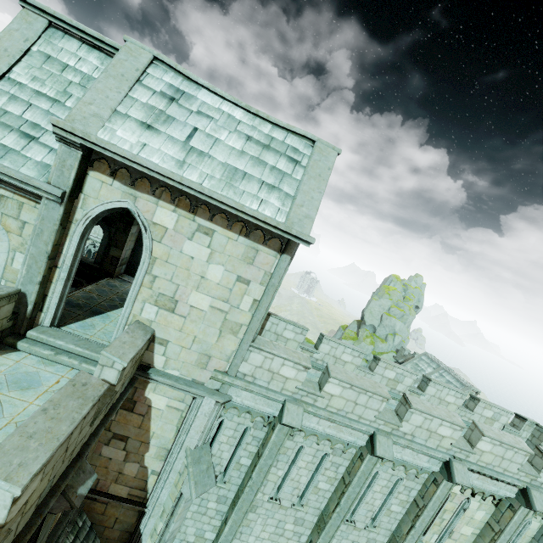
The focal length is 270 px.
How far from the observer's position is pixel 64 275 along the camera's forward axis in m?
7.68

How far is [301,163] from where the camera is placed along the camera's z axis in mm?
8000

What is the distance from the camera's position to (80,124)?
6477 mm

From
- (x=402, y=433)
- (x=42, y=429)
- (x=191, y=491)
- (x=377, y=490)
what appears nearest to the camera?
(x=42, y=429)

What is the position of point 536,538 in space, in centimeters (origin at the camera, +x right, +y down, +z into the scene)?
(1112, 1119, 1139)

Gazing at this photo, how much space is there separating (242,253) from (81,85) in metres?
6.78

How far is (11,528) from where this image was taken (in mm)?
3715

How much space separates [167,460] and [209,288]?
6.03m

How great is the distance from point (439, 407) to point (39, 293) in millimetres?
13688

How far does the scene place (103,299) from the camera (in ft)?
35.9

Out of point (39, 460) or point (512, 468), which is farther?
point (512, 468)

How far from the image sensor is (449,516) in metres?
10.9

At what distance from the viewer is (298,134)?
26.8 ft

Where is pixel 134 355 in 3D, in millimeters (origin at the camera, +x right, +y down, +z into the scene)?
(-3393, 2069, 6723)

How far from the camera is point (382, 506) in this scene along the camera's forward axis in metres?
10.6

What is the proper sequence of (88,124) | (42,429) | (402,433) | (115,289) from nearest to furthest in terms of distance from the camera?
1. (42,429)
2. (88,124)
3. (402,433)
4. (115,289)

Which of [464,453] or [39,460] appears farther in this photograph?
[464,453]

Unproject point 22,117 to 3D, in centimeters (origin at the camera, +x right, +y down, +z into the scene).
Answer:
(-666, -412, 726)

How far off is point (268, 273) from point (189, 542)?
10375mm

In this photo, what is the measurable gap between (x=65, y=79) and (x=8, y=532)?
10261mm

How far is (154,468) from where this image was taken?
915cm

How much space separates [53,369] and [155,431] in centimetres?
372

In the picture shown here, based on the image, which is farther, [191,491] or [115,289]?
[115,289]
